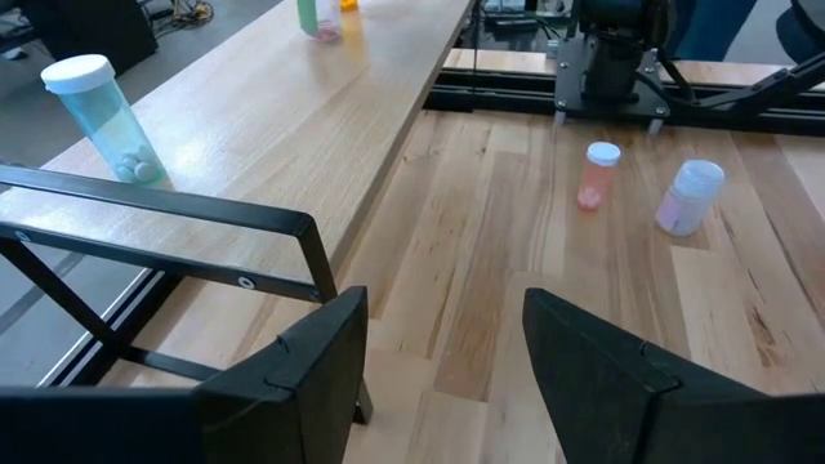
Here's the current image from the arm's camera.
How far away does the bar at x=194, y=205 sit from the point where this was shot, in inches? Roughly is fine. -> 6
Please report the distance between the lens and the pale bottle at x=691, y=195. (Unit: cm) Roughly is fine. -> 34
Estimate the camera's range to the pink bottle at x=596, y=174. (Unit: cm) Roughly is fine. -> 37
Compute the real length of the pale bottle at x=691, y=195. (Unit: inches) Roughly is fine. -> 3
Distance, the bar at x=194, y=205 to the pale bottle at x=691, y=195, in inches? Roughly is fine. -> 14
